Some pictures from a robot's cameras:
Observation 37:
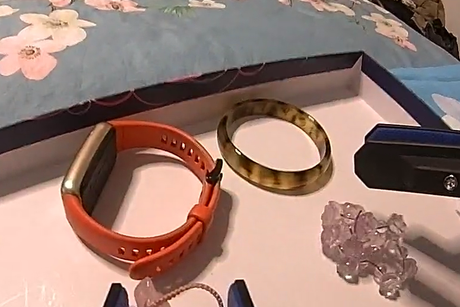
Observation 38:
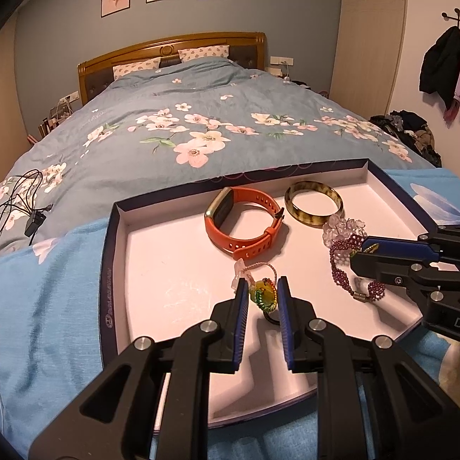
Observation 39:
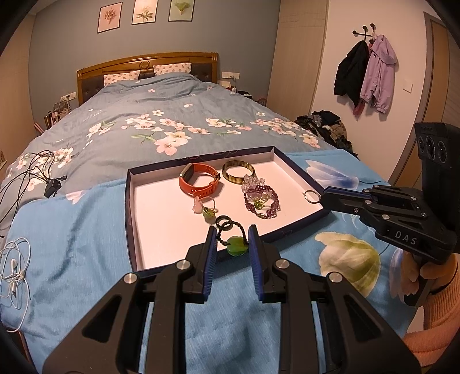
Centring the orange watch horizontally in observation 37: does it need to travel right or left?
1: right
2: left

1

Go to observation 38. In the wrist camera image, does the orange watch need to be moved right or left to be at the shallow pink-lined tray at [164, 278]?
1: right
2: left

2

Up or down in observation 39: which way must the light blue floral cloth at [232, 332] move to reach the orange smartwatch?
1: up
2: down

1

